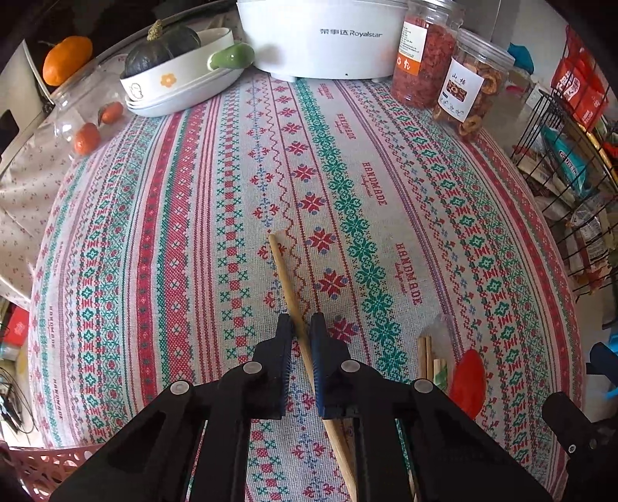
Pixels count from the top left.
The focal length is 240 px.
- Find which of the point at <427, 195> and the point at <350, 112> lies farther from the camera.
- The point at <350, 112>.
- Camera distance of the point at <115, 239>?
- 0.155 m.
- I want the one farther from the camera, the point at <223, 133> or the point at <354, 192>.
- The point at <223, 133>.
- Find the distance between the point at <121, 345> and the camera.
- 0.123 m.
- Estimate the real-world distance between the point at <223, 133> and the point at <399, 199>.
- 0.166 m.
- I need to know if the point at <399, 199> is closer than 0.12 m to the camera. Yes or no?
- No.
